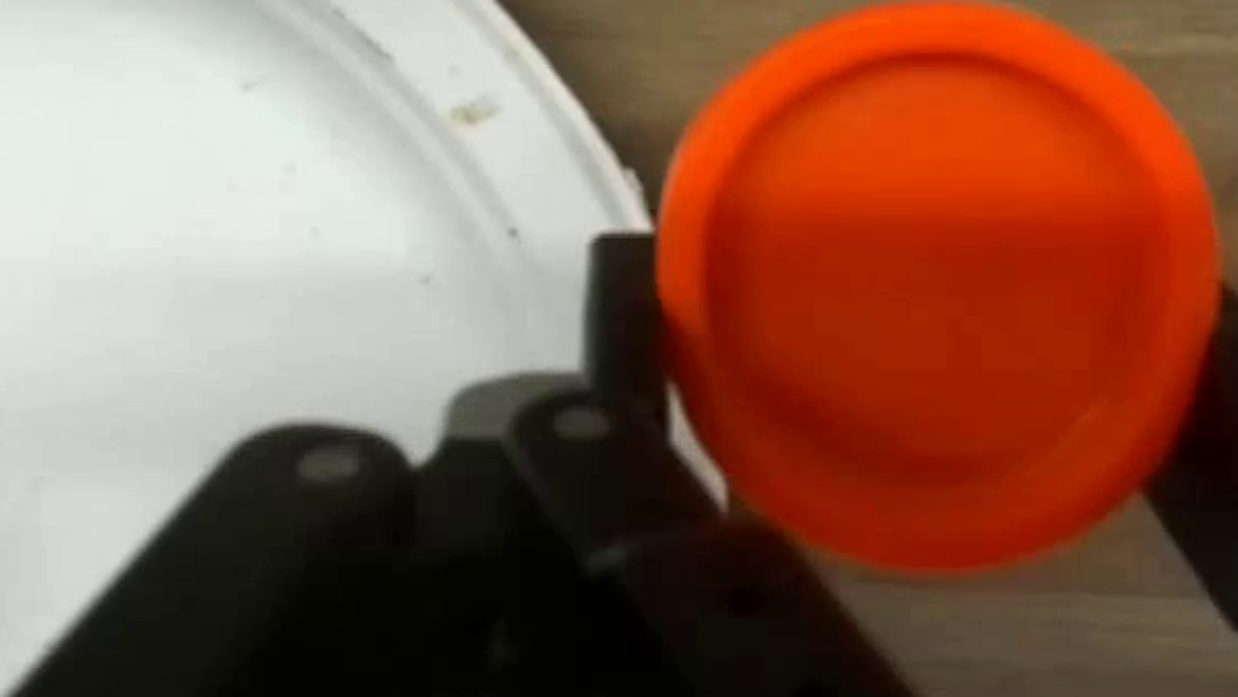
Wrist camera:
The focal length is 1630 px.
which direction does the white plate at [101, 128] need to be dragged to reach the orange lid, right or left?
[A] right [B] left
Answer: A
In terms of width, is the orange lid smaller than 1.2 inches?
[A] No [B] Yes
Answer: A
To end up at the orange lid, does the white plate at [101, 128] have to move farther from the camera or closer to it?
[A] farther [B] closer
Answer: B
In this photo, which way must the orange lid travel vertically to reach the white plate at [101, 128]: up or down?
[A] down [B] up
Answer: B
